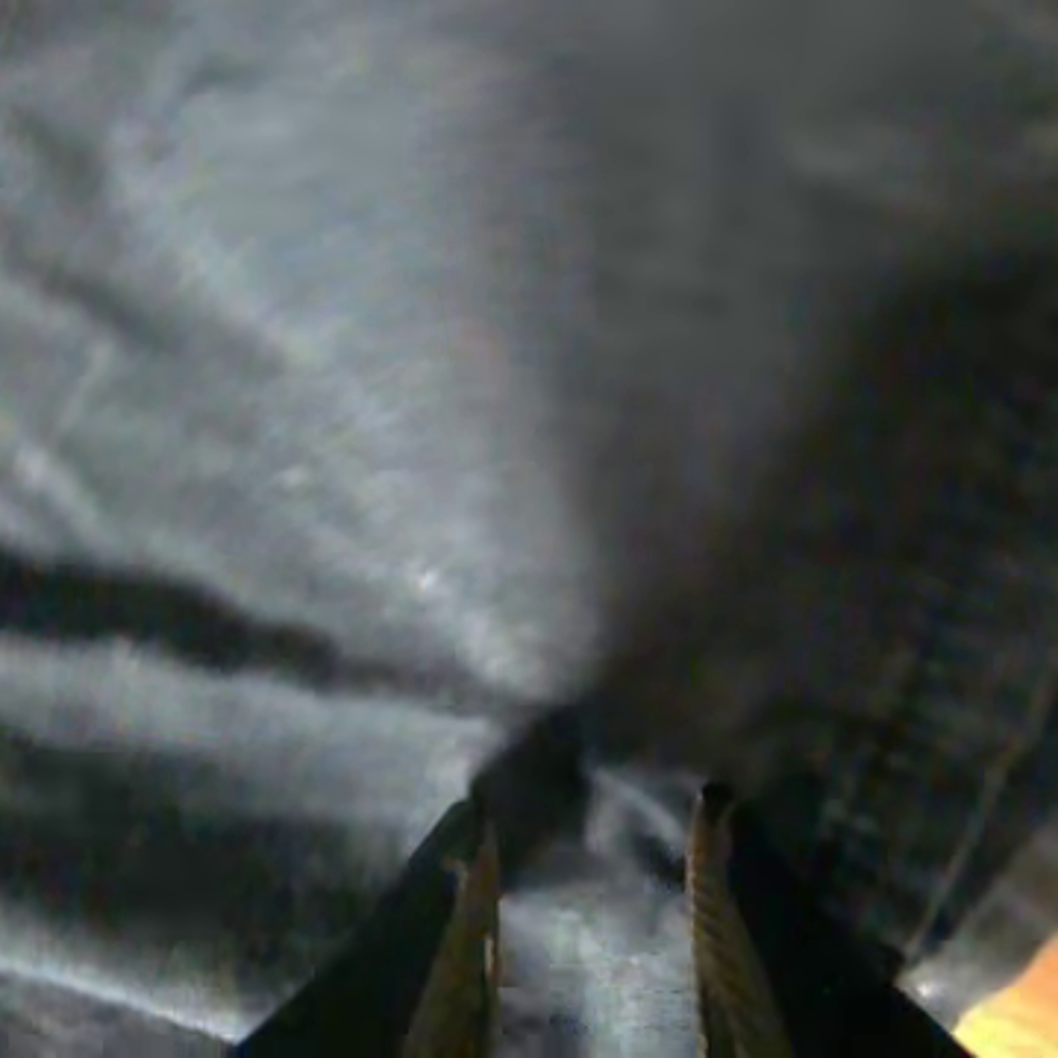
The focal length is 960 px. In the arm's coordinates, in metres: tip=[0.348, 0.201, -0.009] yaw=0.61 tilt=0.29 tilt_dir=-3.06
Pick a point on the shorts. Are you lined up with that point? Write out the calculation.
Shorts: at (248, 442)
Going straight down, the gripper lands at: (595, 853)
Offset right in the picture ≈ -0.040 m
Offset up in the picture ≈ 0.040 m
Picture right, in the arm's axes = (cos(yaw), sin(yaw)) = (cos(0.61), sin(0.61)) = (0.820, 0.573)
Picture up, in the arm's axes = (-sin(yaw), cos(yaw)) = (-0.573, 0.820)
Move = offset right · picture right + offset up · picture up = -0.040 · (0.820, 0.573) + 0.040 · (-0.573, 0.820) = (-0.056, 0.010) m
Target = tip + move = (0.348, 0.201) + (-0.056, 0.010) = (0.292, 0.211) m
Length of the move = √((-0.056)² + 0.010²) = 0.057 m
Lined up (within 0.02 m)? 0.057 ≥ 0.02, so no
